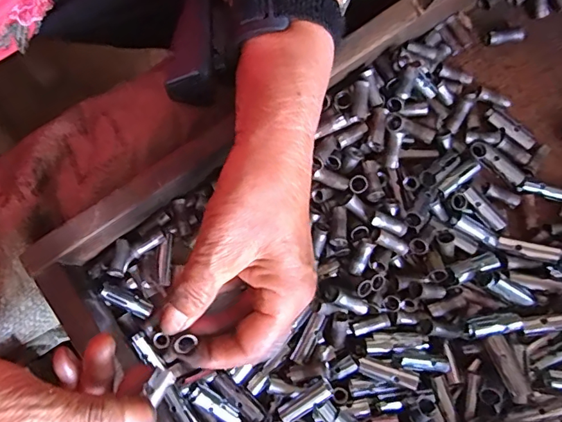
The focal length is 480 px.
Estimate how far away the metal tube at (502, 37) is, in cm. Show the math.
Endpoints: (483, 39), (526, 33)
Real size ≈ 3.3 cm
Size in the image = √((526 - 483)² + (39 - 33)²) = 43 px
Distance = focal length × real size / size in the image = 480 × 3.3 / 43 = 36.8 cm
